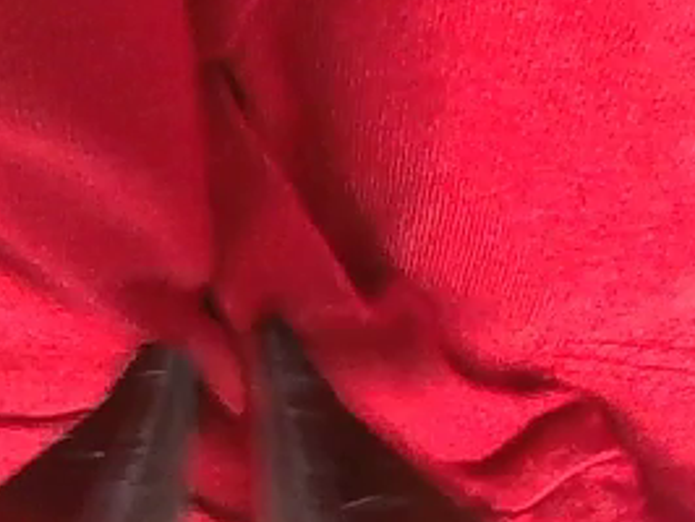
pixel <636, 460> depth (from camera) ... 14.3 centimetres
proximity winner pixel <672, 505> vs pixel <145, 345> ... Pixel <145, 345>
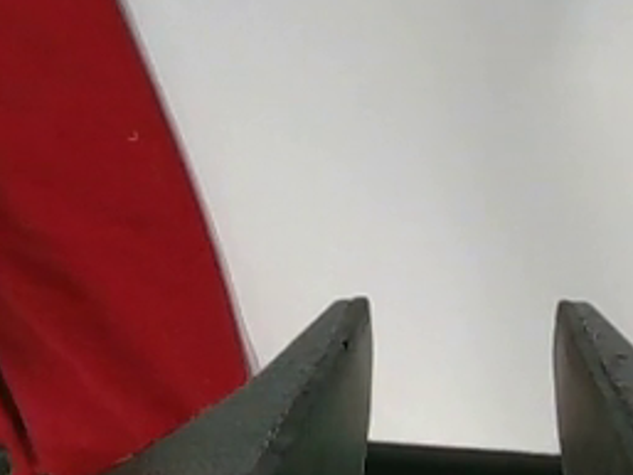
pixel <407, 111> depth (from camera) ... 28.4 centimetres
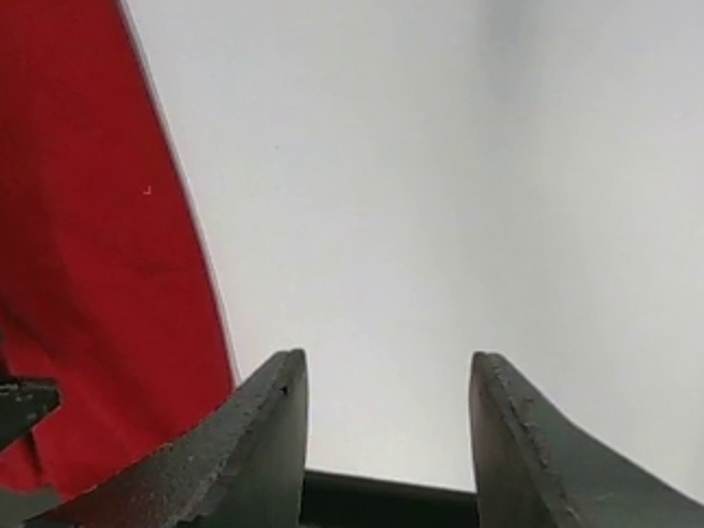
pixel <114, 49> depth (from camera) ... 26.4 centimetres
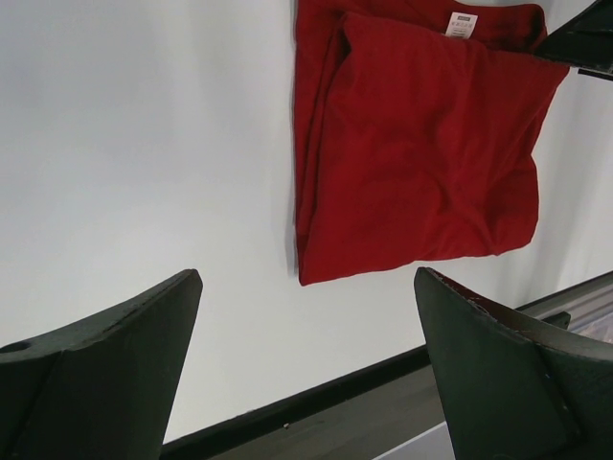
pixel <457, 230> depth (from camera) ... 34.5 centimetres
